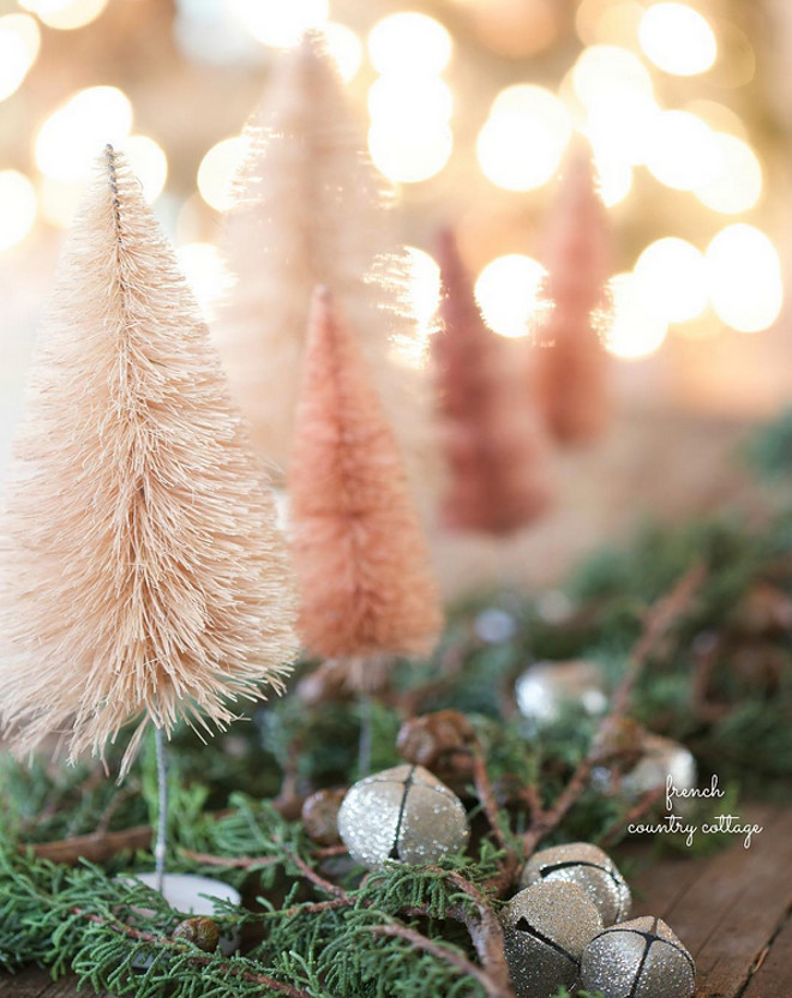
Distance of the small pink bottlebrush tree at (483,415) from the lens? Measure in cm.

around 62 cm

